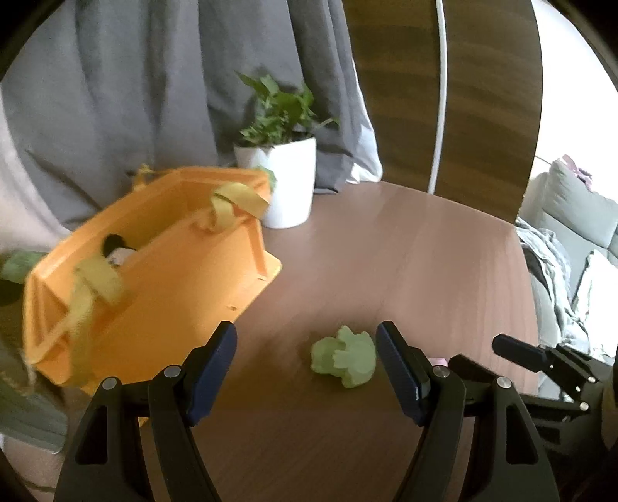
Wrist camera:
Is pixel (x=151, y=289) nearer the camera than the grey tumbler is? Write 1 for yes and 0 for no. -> I'd need a view that shows the grey tumbler, and this one doesn't.
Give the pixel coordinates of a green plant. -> (x=278, y=118)
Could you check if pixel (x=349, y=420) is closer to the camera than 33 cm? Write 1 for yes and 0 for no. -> 1
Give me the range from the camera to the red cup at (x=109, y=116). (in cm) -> I can't tell, because I don't see any red cup.
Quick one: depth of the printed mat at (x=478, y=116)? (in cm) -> I can't tell, because I don't see any printed mat.
